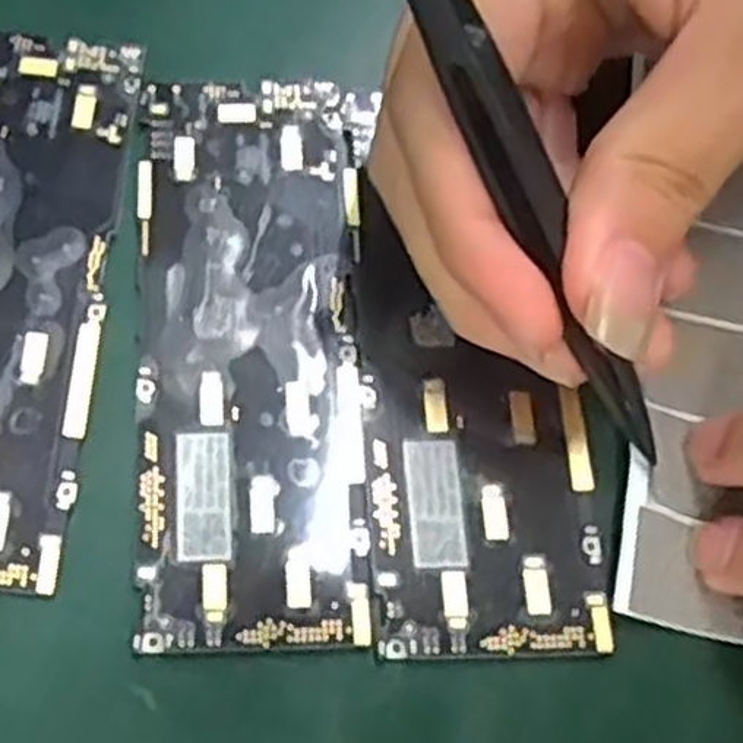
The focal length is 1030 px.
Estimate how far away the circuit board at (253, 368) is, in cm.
21.2
